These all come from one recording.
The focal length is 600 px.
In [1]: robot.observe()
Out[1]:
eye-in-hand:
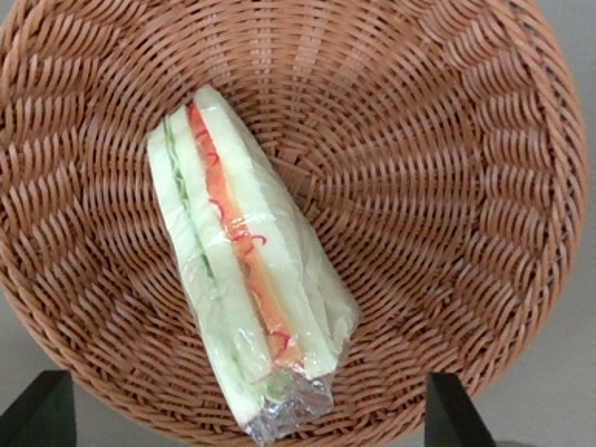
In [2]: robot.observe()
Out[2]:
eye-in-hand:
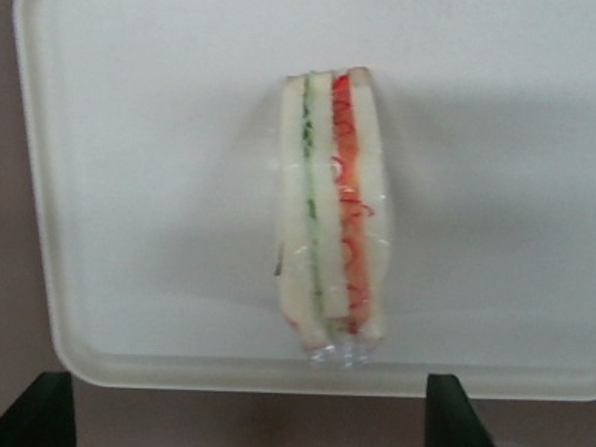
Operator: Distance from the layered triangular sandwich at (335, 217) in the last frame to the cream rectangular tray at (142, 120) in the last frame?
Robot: 12.9 cm
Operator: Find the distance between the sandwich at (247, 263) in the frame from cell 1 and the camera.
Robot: 25.2 cm
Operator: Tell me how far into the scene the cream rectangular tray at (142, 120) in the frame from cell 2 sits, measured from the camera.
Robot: 34.0 cm
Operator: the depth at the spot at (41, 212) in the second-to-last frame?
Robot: 31.5 cm
